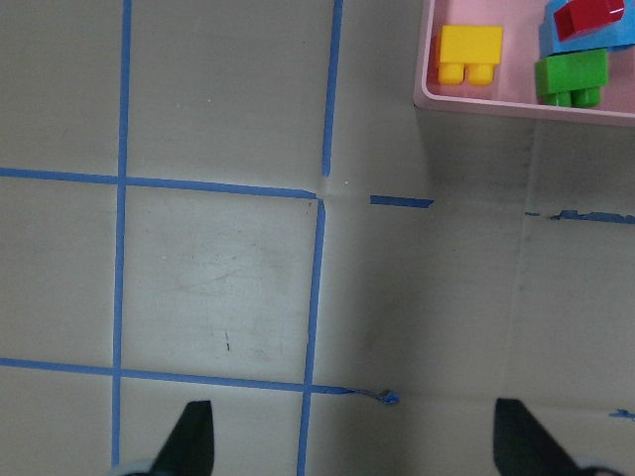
Would sliding the red block near column 580, row 17 a little leftward in the image bring it nearer to the yellow block near column 472, row 49?
Yes
To set a cup at the far left of the pair in the image, next to which object should it go, the yellow block near column 472, row 49 or the red block near column 580, row 17?
The yellow block
